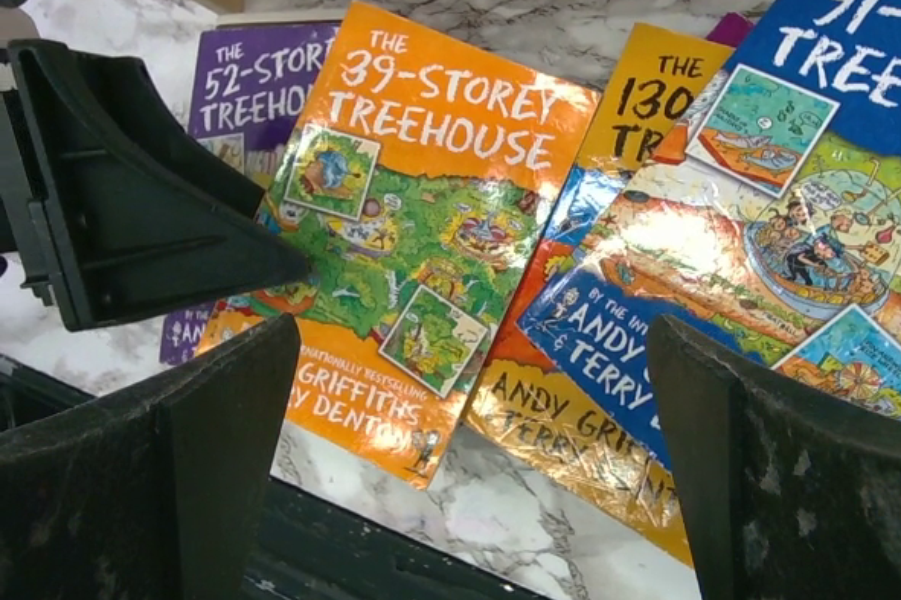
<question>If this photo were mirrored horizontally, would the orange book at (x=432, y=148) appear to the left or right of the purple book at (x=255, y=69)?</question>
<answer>Left</answer>
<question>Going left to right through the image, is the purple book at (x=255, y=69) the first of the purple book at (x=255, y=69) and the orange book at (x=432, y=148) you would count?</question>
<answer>Yes</answer>
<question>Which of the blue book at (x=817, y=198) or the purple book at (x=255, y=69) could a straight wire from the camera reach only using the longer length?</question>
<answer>The purple book</answer>
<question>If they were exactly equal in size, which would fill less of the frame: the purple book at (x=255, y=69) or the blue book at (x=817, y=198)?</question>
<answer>The purple book</answer>
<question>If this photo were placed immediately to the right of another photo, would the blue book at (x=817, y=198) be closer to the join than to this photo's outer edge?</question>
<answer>No</answer>
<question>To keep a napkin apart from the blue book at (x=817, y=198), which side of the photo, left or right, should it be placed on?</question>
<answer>Left</answer>
